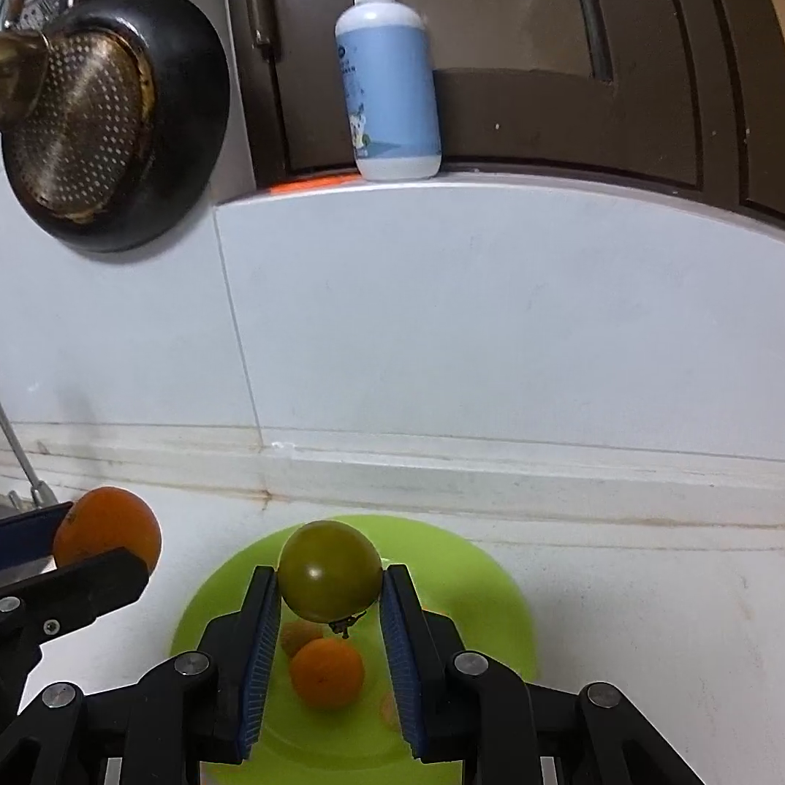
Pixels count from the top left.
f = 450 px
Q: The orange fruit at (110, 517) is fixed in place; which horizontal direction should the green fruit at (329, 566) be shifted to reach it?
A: Left
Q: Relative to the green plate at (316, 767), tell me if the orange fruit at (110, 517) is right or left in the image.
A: Left
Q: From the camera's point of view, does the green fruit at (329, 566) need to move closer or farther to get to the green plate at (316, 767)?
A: Farther
